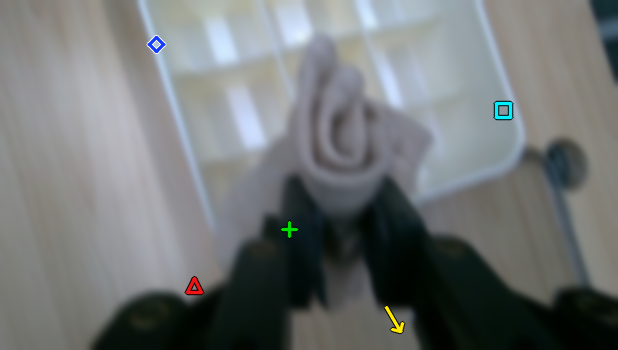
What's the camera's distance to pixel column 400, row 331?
256 millimetres.
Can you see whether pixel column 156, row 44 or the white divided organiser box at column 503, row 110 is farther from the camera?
The white divided organiser box at column 503, row 110.
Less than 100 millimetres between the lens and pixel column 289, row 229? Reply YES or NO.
YES.
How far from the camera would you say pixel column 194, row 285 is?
231 millimetres.
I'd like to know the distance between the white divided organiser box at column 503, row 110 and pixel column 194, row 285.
244 millimetres.
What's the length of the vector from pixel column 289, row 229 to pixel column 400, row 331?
231 millimetres.
